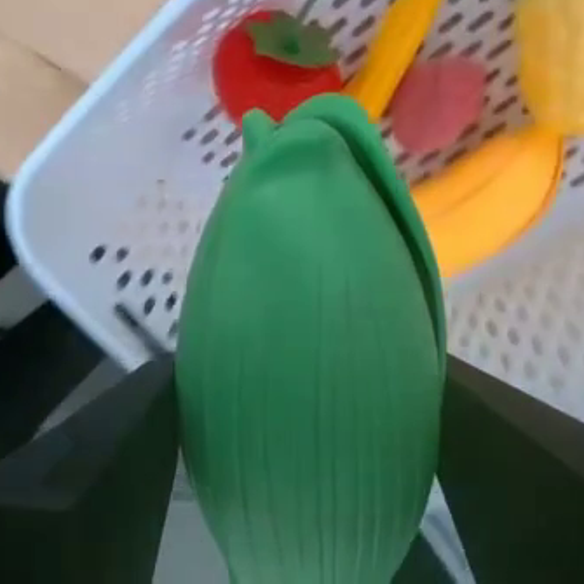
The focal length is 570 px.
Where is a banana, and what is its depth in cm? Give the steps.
Location: (487, 199)
Edge pixels: (469, 153), (520, 235)
Size in pixels = √((520 − 469)² + (235 − 153)²) = 97 px
Actual size ≈ 3.3 cm
Distance from the camera = focal length × actual size / size in pixels = 570 × 3.3 / 97 = 19.4 cm
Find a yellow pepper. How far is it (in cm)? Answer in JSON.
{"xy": [408, 18], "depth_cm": 16.9}
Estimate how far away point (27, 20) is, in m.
0.204
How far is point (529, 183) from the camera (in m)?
0.179
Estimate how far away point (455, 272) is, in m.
0.207
